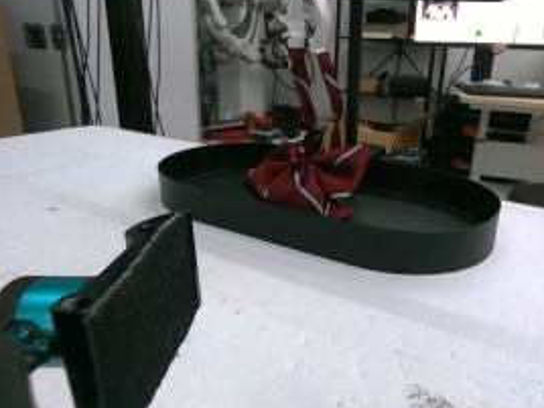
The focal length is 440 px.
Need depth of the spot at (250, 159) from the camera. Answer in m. In this image, the depth of the spot at (250, 159) is roughly 0.481 m.
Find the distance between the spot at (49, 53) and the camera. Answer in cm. The camera sees the spot at (49, 53) at a depth of 225.3 cm.
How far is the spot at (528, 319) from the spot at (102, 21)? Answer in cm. The direct distance between the spot at (528, 319) and the spot at (102, 21) works out to 169.8 cm.
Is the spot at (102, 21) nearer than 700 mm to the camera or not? no
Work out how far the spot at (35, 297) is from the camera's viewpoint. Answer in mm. Relative to the camera, the spot at (35, 297) sits at a depth of 77 mm.
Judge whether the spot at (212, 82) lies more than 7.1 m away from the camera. no
